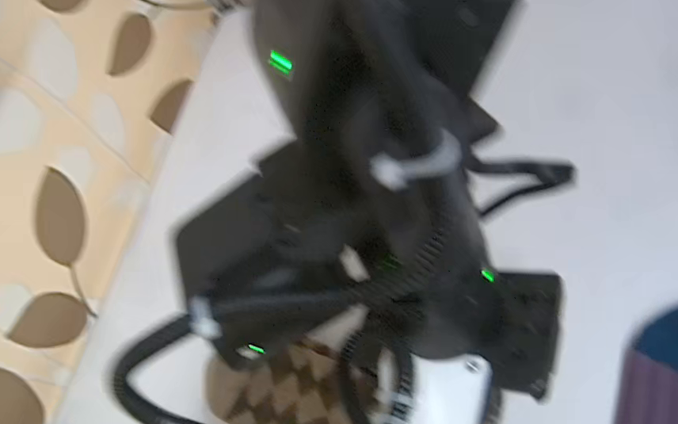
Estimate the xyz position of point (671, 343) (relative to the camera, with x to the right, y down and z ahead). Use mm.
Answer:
(187, 72, 323)

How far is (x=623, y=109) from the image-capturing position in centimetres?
42.7

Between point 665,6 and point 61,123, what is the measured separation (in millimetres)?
624

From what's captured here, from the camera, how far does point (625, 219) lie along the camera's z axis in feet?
1.26

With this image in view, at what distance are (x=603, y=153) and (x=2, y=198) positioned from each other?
59.9 cm

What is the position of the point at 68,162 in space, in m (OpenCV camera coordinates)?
(-0.345, -0.057, 0.642)

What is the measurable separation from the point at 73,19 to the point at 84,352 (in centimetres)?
39.4

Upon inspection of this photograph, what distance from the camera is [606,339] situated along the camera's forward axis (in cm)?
35.0

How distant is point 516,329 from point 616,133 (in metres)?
0.22

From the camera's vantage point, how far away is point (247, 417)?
0.44 metres

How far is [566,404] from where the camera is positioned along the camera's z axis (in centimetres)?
34.0

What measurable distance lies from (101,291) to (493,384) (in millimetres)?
563

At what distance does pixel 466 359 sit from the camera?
25.8 cm

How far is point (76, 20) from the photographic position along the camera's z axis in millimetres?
665

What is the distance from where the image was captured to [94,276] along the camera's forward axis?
658 mm

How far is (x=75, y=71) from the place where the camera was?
0.66 meters

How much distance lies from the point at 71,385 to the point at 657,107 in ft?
2.07

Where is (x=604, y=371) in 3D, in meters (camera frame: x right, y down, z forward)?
(0.160, 0.093, 0.340)
